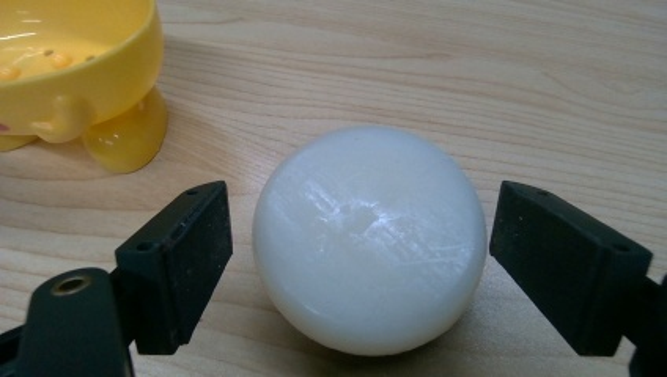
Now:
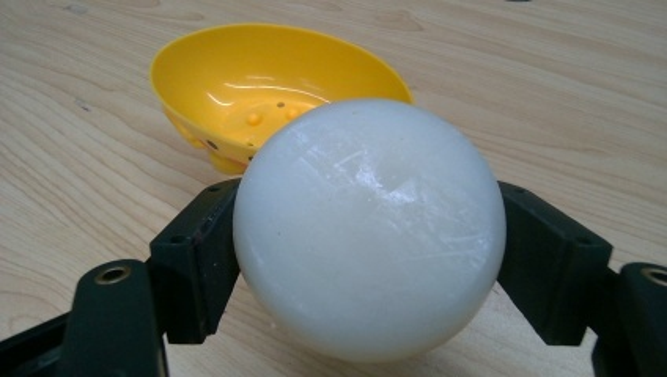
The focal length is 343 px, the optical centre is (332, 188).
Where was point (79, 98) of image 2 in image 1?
out of view
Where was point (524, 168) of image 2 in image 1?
[361, 86]
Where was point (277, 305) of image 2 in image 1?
moved
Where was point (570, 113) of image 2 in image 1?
[414, 20]
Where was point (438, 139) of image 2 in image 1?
moved
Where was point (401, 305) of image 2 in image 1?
moved
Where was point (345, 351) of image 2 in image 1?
moved
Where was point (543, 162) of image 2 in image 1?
[383, 76]
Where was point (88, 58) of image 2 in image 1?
out of view
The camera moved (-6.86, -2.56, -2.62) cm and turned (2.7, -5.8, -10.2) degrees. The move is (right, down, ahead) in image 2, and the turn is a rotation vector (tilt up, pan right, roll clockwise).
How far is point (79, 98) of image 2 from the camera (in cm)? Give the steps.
In image 1: out of view, so can't triangulate
Depth by eye ≈ 23.5 cm
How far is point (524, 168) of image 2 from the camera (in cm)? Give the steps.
In image 1: (361, 86)
Lens distortion: small
Corrected for the turn = (361, 86) rotated by (-2.7, 5.8, 10.2) degrees = (412, 112)
Parallax in x = 412 - 524 = -112 px
Pixels from centre = 412 - 332 = 80 px
Depth = (focal length × move right - pixels from centre × move ahead) / parallax = (343 × (-6.86) - 80 × (-2.62)) / (-112) = (-2352.98 - (-209.6)) / (-112) = -2143.38 / (-112) = 19.1 cm
